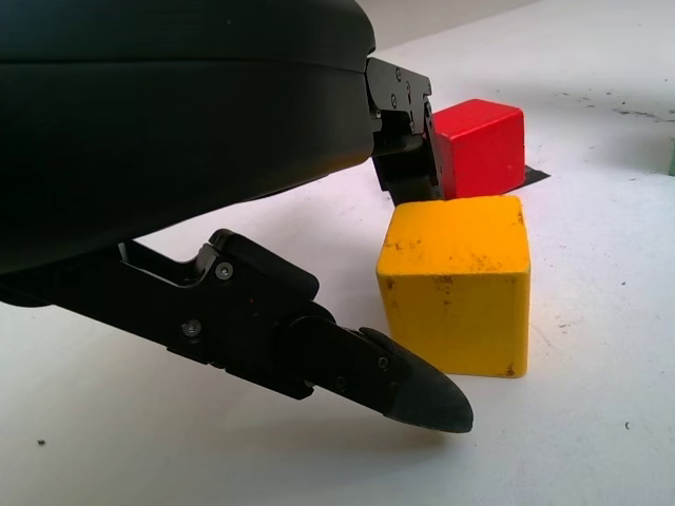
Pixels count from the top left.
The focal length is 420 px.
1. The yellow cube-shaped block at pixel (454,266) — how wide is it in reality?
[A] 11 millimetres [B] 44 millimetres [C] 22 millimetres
B
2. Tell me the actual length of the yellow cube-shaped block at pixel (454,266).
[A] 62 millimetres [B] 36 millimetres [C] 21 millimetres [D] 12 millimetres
A
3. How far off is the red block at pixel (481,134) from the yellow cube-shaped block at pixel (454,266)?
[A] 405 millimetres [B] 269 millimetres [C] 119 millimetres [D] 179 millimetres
C
